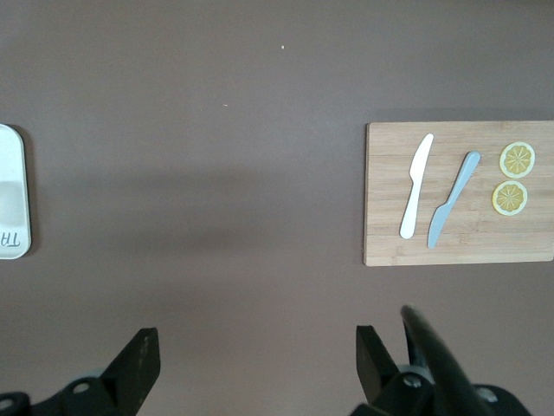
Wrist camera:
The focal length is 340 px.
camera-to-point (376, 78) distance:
53.1 cm
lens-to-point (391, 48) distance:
52.4 cm
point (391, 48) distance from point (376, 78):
5.1 cm
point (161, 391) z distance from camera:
61.0 cm
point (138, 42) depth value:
51.4 cm
